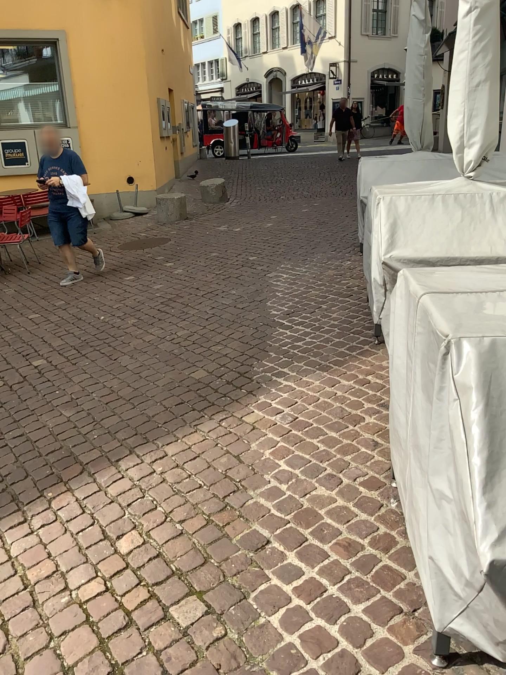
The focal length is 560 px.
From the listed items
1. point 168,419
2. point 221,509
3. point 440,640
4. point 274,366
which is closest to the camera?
point 440,640

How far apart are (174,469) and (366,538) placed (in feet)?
3.15

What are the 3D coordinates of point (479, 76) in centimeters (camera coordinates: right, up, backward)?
(138, 153, -339)

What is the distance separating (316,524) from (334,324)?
85.3 inches

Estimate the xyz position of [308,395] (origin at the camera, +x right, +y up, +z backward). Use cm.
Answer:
(31, -36, -309)

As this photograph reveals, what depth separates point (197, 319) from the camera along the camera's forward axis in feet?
15.0

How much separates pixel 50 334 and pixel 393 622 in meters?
3.81

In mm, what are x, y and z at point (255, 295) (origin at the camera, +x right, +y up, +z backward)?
(33, 307, -4945)

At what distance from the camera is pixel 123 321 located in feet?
15.7

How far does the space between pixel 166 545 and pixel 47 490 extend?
75 centimetres

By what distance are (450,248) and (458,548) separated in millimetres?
2352

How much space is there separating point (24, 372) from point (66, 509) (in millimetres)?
1871

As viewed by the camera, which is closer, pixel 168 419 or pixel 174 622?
pixel 174 622

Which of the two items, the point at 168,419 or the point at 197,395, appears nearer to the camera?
the point at 168,419

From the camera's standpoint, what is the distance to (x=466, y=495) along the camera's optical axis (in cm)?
113

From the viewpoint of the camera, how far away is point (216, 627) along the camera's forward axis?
1.72m

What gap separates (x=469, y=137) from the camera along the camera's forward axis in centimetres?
349

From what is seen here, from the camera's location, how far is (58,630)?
180 centimetres

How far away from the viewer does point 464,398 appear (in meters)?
1.20

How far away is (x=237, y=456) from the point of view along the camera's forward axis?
2.62 m

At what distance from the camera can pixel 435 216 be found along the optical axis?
3.37 metres

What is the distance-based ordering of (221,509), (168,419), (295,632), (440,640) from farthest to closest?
(168,419)
(221,509)
(295,632)
(440,640)

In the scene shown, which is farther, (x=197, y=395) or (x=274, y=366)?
(x=274, y=366)
